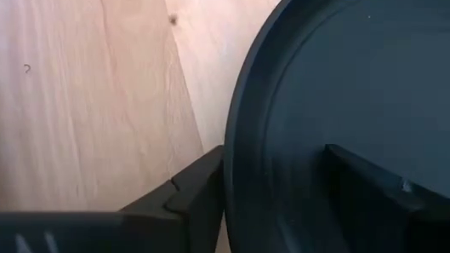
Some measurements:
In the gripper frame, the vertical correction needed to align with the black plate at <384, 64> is 0.03 m up.
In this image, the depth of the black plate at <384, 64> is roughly 0.11 m.
